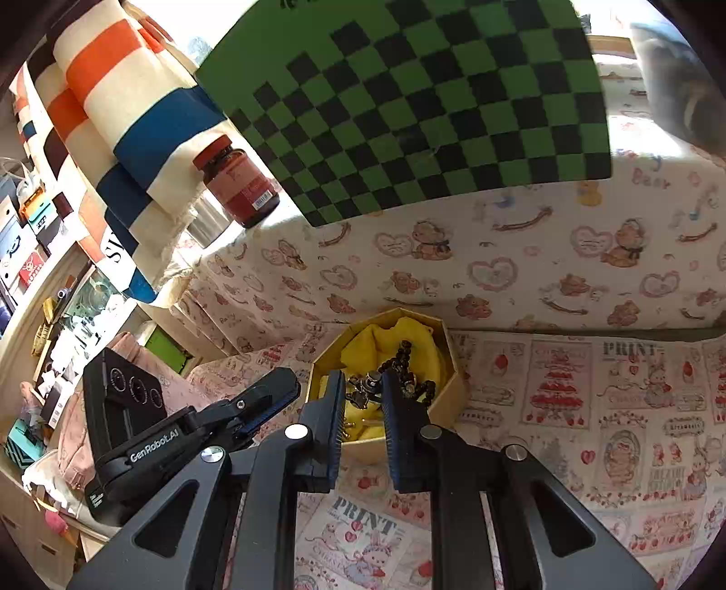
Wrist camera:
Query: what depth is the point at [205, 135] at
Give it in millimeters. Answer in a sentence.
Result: From the viewpoint of this photo, the point at [205, 135] is 214 millimeters away.
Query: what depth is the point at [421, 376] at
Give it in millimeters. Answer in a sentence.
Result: From the viewpoint of this photo, the point at [421, 376] is 197 millimeters away.
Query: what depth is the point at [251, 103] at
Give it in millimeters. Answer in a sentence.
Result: From the viewpoint of this photo, the point at [251, 103] is 108 millimeters away.
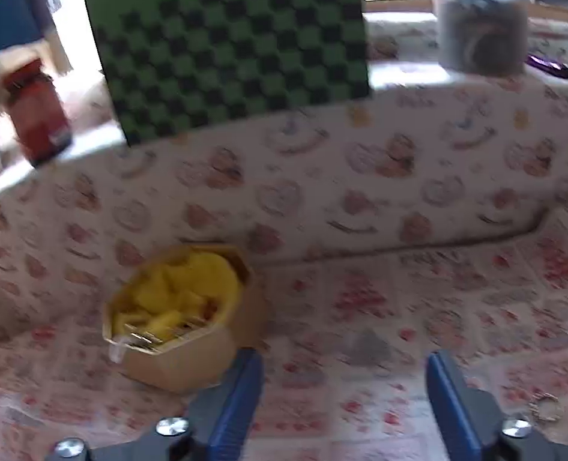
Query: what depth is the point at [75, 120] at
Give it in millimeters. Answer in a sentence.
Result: From the viewpoint of this photo, the point at [75, 120] is 359 millimeters away.
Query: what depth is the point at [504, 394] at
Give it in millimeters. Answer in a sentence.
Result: From the viewpoint of this photo, the point at [504, 394] is 175 millimeters away.
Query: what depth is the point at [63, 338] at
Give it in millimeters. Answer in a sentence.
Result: From the viewpoint of this photo, the point at [63, 338] is 327 millimeters away.
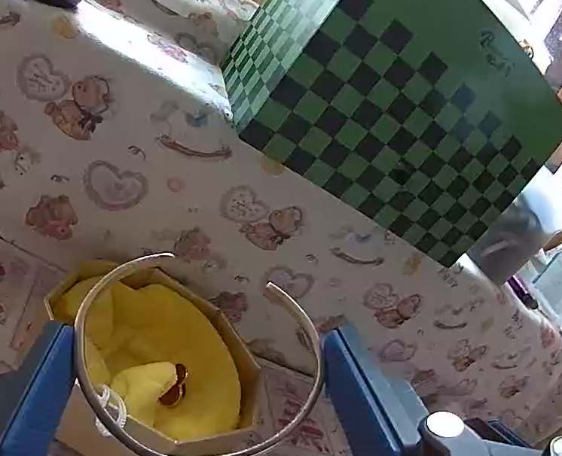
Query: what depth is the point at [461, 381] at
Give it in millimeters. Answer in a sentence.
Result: From the viewpoint of this photo, the point at [461, 381] is 434 millimeters away.
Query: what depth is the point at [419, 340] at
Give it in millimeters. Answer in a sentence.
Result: From the viewpoint of this photo, the point at [419, 340] is 377 millimeters away.
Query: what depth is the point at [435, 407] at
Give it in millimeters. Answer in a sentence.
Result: From the viewpoint of this photo, the point at [435, 407] is 451 millimeters away.
